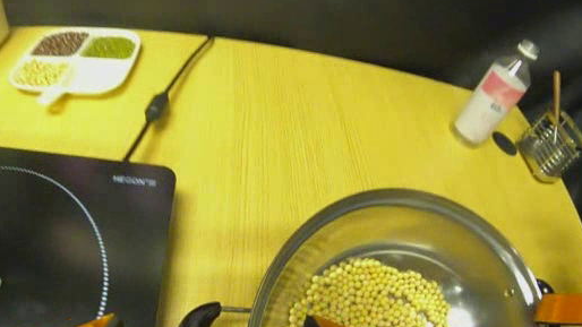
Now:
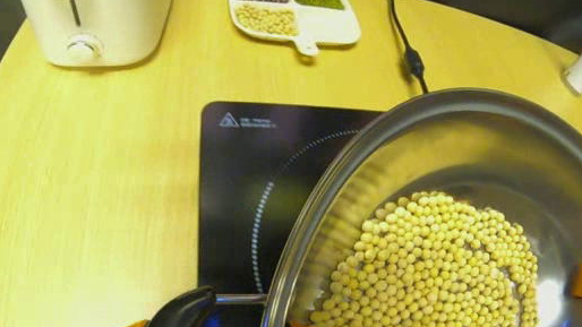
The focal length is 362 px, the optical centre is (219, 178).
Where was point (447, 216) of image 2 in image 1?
[375, 275]
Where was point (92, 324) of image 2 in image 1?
out of view
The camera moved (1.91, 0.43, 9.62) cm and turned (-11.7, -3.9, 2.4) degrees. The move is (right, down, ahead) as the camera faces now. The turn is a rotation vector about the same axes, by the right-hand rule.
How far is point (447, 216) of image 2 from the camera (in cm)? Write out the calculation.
Same point in image 1: (375, 275)
Lens distortion: too large to triangulate
Depth ≈ 18.7 cm
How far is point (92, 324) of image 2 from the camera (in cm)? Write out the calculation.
Same point in image 1: out of view, so can't triangulate
Depth ≈ 20.1 cm
